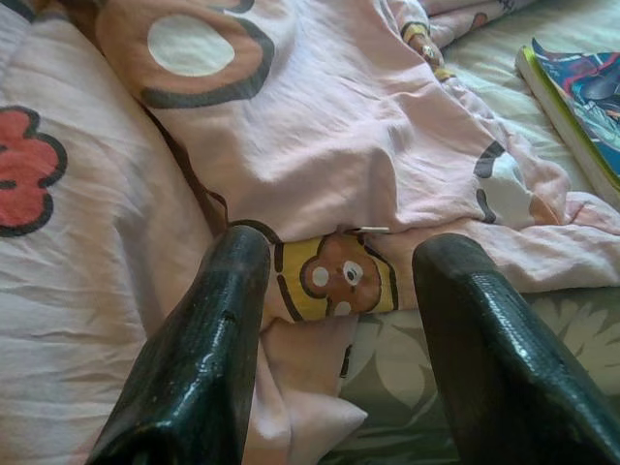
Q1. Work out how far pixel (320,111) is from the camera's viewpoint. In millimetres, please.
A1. 227 millimeters from the camera.

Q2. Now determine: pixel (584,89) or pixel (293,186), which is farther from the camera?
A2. Pixel (584,89), it's more distant.

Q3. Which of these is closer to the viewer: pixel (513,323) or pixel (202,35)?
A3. Pixel (513,323) is closest.

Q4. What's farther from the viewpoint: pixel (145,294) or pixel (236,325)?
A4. That's pixel (145,294).

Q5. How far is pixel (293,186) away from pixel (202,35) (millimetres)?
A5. Just about 99 millimeters.

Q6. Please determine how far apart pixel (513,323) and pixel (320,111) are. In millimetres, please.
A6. Best guess: 188 millimeters.

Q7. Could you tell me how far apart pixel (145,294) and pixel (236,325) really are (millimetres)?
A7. roughly 120 millimeters

